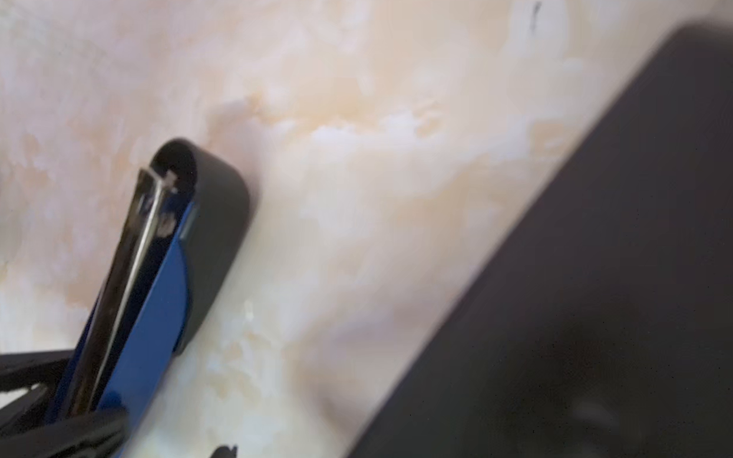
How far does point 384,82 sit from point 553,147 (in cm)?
4.7

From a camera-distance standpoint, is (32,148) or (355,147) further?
(32,148)

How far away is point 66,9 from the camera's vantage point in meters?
0.212

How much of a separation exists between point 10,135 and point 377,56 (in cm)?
25.5

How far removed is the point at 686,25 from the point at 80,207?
22.5 cm

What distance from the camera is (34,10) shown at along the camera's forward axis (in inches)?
9.14

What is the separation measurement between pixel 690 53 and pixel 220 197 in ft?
0.362

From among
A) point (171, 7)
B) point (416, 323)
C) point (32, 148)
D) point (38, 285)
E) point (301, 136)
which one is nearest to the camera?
point (416, 323)

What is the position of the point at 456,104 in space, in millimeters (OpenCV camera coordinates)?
(22, -30, 106)

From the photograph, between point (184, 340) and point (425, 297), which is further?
point (184, 340)

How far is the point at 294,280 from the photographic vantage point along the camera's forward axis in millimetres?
120

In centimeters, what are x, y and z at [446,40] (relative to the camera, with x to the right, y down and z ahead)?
(2.0, -4.6, 11.0)

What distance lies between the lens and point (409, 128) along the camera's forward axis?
11.1cm

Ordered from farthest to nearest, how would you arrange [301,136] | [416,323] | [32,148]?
[32,148]
[301,136]
[416,323]

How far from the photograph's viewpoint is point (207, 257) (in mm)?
118

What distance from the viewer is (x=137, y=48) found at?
17.5 cm

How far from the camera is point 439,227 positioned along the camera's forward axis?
0.104 meters

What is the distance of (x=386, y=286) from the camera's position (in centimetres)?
10.8

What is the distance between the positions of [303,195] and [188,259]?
0.039m

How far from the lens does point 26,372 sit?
4.37 inches

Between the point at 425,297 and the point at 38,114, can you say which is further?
the point at 38,114

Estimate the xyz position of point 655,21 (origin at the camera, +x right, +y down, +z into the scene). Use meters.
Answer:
(0.058, -0.040, 0.091)

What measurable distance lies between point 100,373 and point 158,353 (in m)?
0.017
